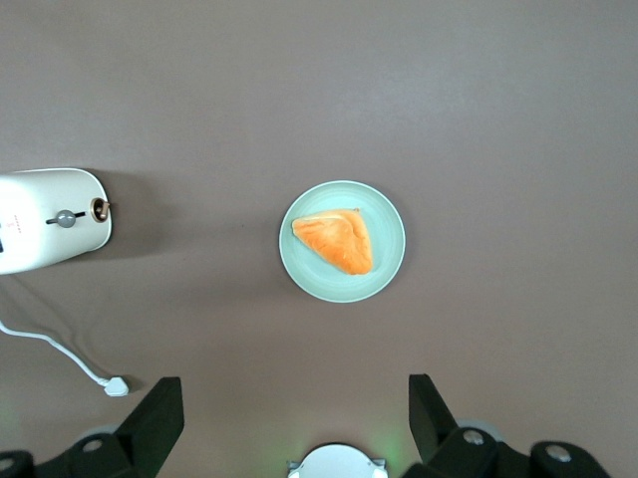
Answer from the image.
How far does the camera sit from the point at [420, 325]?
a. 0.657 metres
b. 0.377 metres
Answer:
a. 0.657 metres
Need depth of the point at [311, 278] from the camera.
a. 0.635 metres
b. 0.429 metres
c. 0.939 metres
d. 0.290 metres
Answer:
a. 0.635 metres
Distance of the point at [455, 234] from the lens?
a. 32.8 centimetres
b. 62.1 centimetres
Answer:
b. 62.1 centimetres
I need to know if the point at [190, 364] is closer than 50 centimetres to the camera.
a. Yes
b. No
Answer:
b. No
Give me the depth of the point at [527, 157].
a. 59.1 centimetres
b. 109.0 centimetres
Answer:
a. 59.1 centimetres
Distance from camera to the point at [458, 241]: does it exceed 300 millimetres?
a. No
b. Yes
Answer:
b. Yes
